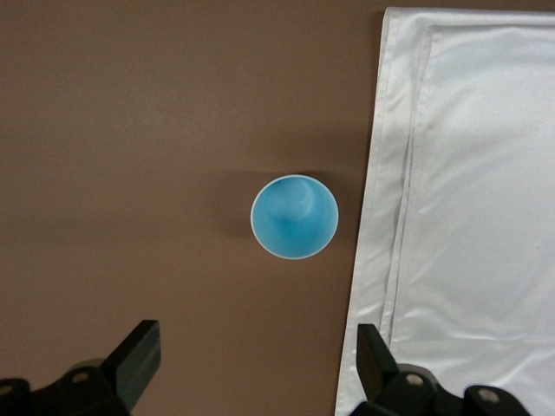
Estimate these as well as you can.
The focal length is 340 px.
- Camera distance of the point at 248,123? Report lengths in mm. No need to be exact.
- 355 mm.
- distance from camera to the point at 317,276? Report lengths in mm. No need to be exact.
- 396 mm.
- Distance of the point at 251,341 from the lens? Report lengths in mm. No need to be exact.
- 414 mm.
